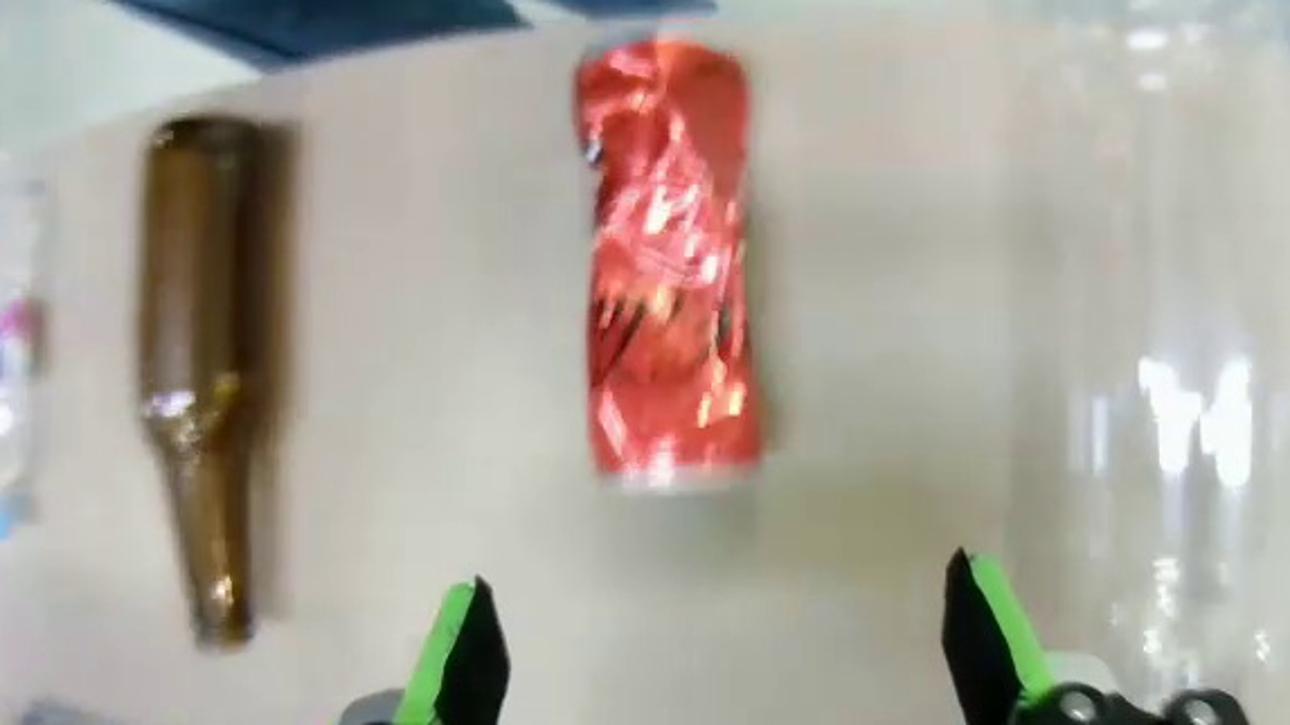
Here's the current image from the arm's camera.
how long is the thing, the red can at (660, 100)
roughly 12.4 cm
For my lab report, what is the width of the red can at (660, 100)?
roughly 4.2 cm
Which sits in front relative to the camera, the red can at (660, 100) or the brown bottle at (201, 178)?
the red can
